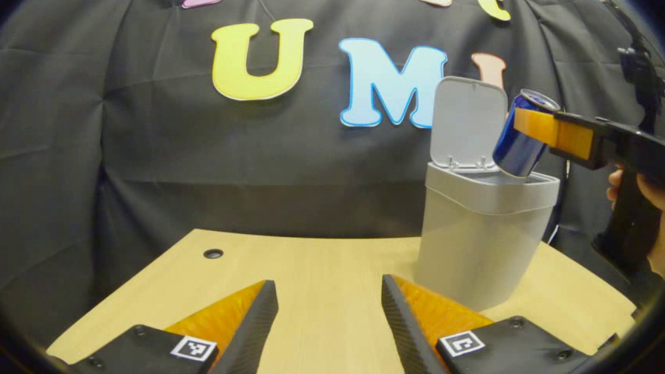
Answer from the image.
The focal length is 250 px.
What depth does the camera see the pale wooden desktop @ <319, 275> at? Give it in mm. roughly 564 mm
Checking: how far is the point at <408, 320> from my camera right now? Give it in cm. roughly 9.3 cm
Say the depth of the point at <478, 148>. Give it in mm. roughly 488 mm
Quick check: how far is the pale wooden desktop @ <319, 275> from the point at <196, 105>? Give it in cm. roughly 69.4 cm
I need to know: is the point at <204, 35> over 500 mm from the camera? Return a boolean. true
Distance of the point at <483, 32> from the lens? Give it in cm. roughly 71.4 cm
